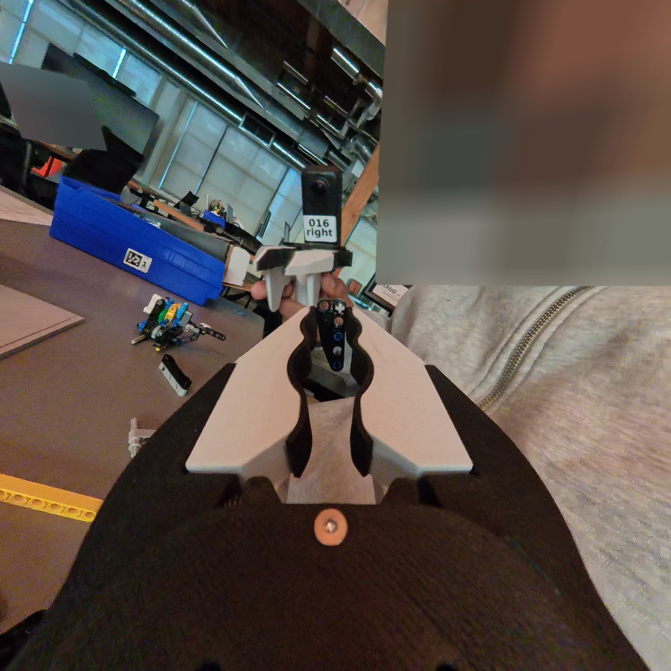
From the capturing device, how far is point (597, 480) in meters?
0.140

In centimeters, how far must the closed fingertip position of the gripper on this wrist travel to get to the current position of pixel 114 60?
775.1

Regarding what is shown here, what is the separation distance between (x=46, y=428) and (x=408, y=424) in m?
0.236

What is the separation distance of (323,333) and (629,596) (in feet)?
0.546

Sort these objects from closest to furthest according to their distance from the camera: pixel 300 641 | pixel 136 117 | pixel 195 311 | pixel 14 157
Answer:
pixel 300 641 → pixel 195 311 → pixel 14 157 → pixel 136 117

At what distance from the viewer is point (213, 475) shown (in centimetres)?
6.2

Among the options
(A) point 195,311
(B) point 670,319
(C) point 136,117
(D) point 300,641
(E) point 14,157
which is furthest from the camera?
(C) point 136,117

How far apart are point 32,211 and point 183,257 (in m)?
0.315

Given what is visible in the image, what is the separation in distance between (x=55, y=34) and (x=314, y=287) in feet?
26.068

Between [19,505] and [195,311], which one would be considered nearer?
[19,505]

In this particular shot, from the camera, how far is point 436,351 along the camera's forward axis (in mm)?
266

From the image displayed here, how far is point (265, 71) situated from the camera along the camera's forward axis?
3824 mm

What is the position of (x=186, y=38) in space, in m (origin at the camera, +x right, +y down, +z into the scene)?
(-2.046, -4.084, 3.873)

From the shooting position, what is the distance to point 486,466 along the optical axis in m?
0.064

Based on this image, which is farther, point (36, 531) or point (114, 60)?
point (114, 60)

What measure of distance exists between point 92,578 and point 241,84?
5788 millimetres

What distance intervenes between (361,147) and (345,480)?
4.396 m

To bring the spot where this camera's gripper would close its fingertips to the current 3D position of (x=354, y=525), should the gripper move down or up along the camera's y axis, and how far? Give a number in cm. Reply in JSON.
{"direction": "down", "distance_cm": 4.9}

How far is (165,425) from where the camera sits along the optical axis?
73 mm

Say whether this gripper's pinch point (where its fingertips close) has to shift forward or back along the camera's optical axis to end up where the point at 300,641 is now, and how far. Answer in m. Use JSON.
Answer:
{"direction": "back", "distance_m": 0.114}

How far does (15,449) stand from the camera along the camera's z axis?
16.2cm

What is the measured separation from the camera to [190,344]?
40.0 cm

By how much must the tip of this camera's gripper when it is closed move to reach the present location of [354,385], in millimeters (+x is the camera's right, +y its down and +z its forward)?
(36, 106, 363)

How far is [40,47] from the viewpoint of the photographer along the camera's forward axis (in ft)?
15.031

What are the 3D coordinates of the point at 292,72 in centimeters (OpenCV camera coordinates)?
(-56.5, -344.8, 368.7)

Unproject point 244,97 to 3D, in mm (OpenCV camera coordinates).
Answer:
(-1436, -3757, 4440)

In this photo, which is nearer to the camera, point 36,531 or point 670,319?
point 36,531
